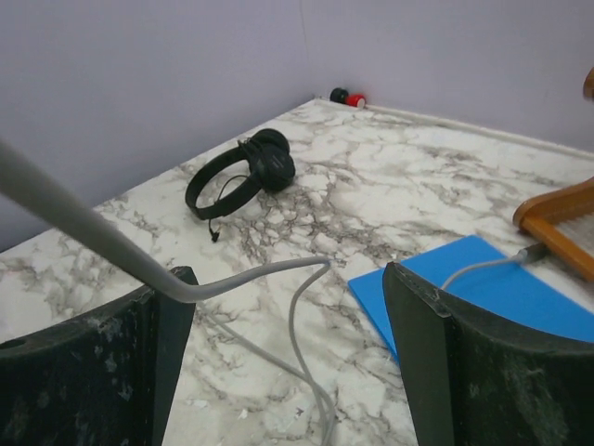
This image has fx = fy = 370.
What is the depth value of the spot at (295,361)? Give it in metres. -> Approximately 0.327 metres.
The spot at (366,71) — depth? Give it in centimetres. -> Approximately 74.2 centimetres.
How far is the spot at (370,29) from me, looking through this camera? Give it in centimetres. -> Approximately 68.1 centimetres.
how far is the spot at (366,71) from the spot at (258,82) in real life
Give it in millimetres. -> Approximately 232 millimetres.
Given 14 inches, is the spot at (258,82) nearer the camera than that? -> No.
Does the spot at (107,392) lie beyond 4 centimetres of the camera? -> Yes.
